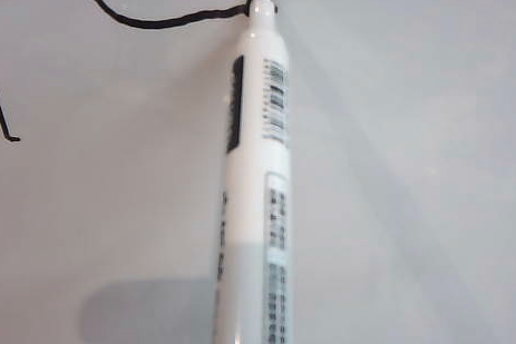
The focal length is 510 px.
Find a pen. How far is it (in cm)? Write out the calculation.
Position in the image: (255, 215)
Edges: (221, 228), (291, 228)
Size in the image = 291 - 221 = 70 px
True size ≈ 1.5 cm
Depth = focal length · true size / size in the image = 510 · 1.5 / 70 = 10.9 cm
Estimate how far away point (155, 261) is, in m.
0.213
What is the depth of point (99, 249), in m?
0.218
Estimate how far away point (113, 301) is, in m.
0.234
